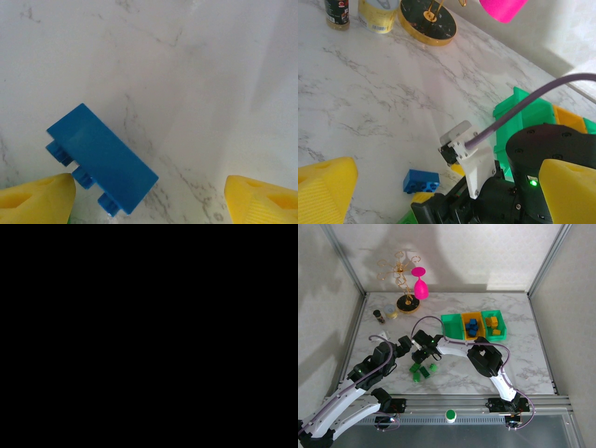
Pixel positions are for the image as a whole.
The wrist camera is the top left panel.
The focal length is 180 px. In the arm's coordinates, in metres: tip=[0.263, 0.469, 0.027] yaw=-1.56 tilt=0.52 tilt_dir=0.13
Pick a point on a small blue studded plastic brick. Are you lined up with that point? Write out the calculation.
Small blue studded plastic brick: at (102, 158)
Spot straight below the gripper: (150, 184)
Offset right in the image: about -0.018 m
Offset up in the image: about 0.016 m
Image right, in the arm's axes = (cos(yaw), sin(yaw)) = (cos(-1.56), sin(-1.56)) = (0.011, -1.000)
Image up, in the arm's axes = (-sin(yaw), cos(yaw)) = (1.000, 0.011)
Move = offset right * image right + offset up * image up = -0.018 * (0.011, -1.000) + 0.016 * (1.000, 0.011) = (0.016, 0.018) m
New position = tip + move = (0.263, 0.469) + (0.016, 0.018) = (0.279, 0.487) m
Distance to move = sqrt(0.016^2 + 0.018^2) = 0.024 m
Lined up (within 0.02 m)? 0.024 >= 0.02, so no
